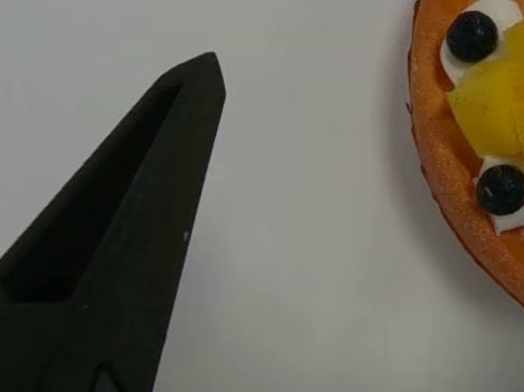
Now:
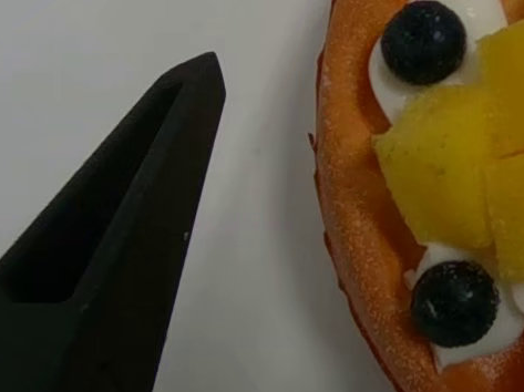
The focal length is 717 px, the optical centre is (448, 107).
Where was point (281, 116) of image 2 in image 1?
[386, 97]
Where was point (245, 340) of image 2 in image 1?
[375, 243]
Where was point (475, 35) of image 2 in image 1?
[502, 29]
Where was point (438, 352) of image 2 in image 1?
[495, 221]
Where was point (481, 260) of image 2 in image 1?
[516, 163]
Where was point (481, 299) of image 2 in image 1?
[517, 184]
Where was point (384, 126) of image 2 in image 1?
[452, 87]
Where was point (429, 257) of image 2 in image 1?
[485, 165]
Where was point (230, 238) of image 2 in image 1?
[360, 178]
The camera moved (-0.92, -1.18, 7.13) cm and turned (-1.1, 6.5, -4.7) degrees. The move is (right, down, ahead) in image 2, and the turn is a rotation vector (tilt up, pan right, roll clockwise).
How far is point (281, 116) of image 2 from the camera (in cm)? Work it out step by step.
In image 1: (386, 97)
Lens distortion: small
Corrected for the turn = (386, 97) rotated by (1.1, -6.5, 4.7) degrees = (305, 74)
Disparity in y = 74 − 116 = -42 px
Pixels from centre = 74 − 107 = -33 px
Depth = (focal length × move down − pixels from centre × move ahead) / disparity = (717 × (-1.18) − (-33) × 7.13) / (-42) = (-846.06 − (-235.29)) / (-42) = -610.77 / (-42) = 14.5 cm
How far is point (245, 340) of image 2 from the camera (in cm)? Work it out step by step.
In image 1: (375, 243)
Lens distortion: small
Corrected for the turn = (375, 243) rotated by (1.1, -6.5, 4.7) degrees = (281, 221)
Disparity in y = 221 − 340 = -119 px
Pixels from centre = 221 − 107 = 114 px
Depth = (focal length × move down − pixels from centre × move ahead) / disparity = (717 × (-1.18) − 114 × 7.13) / (-119) = (-846.06 − 812.82) / (-119) = -1658.88 / (-119) = 13.9 cm
